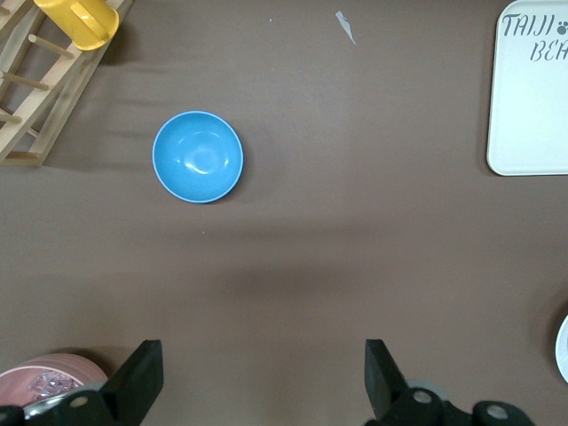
Horizontal and vertical move so the jaws point at the blue bowl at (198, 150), in inches? Answer in JSON. Use signs: + is left and down.
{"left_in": 5.1, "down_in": -5.2}
Along the approach direction, how far must the gripper still advance to reach the blue bowl, in inches? Answer in JSON.
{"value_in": 15.4}
